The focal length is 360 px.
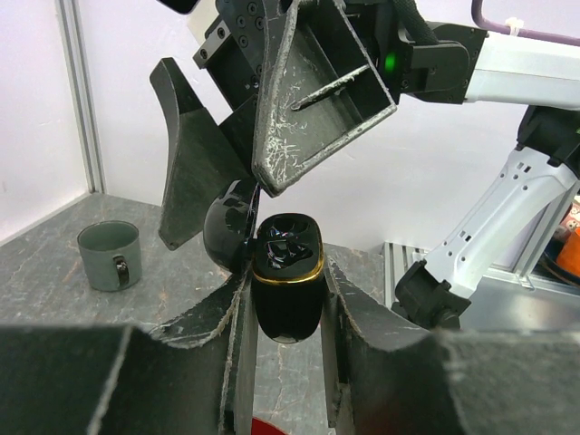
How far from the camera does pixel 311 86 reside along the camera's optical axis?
0.504 ft

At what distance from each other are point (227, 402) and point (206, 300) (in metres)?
0.035

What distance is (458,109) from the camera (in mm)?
659

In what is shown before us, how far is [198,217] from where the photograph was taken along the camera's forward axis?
0.644 feet

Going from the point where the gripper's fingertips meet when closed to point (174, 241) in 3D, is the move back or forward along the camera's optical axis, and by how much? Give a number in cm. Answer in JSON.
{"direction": "forward", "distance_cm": 3.3}

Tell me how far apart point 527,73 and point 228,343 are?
35.7cm

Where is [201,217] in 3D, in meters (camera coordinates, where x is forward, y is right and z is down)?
(0.198, -0.052, -0.001)

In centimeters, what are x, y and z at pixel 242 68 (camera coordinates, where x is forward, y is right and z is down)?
(22.2, -3.3, -9.5)

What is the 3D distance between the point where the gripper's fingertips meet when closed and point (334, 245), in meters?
0.699

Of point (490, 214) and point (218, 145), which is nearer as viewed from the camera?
point (218, 145)

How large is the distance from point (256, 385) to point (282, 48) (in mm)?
439

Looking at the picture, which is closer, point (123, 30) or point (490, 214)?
point (490, 214)

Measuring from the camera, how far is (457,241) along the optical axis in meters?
0.450

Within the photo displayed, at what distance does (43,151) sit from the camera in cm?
73.2

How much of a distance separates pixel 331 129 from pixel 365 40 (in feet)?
0.467

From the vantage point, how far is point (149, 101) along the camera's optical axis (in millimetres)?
772

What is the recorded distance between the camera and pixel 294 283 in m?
0.110

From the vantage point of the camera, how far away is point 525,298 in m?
0.701

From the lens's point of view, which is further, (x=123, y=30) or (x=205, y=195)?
(x=123, y=30)

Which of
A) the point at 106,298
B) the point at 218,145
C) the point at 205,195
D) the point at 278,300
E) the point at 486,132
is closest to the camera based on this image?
the point at 278,300

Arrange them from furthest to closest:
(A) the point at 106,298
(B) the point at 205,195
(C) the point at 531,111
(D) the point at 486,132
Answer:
(D) the point at 486,132 > (A) the point at 106,298 > (C) the point at 531,111 > (B) the point at 205,195

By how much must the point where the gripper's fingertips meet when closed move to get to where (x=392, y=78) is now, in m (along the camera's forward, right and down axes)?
(0.113, 0.074, -0.123)

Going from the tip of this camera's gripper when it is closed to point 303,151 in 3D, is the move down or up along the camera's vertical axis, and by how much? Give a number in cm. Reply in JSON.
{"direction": "up", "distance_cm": 4.4}

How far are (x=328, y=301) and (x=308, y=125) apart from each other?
7.4 centimetres

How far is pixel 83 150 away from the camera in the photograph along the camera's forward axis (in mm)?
835

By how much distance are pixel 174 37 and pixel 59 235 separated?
0.452m

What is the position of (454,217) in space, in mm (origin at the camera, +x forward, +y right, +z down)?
(759, 342, -4)
